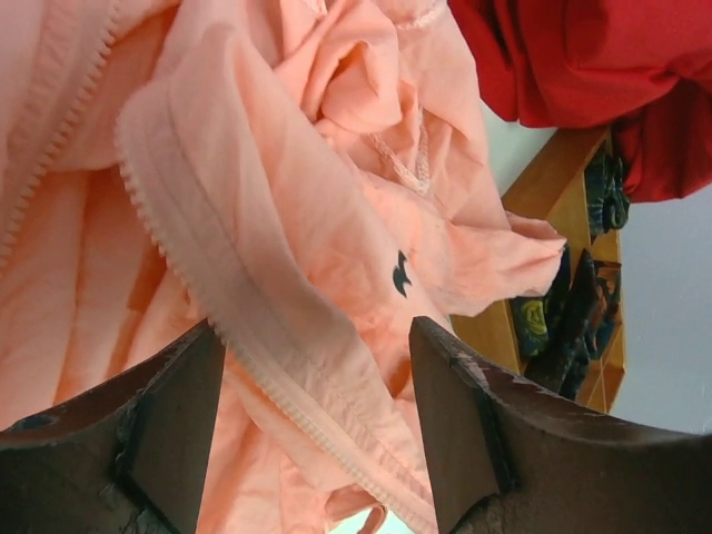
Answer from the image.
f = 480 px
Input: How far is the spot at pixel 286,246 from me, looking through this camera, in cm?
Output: about 13.2 centimeters
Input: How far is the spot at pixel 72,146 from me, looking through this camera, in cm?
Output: about 13.1 centimeters
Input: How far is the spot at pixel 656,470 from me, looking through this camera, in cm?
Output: about 4.6 centimeters
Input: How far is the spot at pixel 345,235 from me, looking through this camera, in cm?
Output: about 16.2 centimeters
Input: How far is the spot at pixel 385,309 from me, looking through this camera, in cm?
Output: about 17.8 centimeters
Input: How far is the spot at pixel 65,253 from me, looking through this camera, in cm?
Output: about 13.8 centimeters
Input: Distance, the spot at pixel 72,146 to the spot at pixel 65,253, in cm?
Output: about 3.2 centimeters
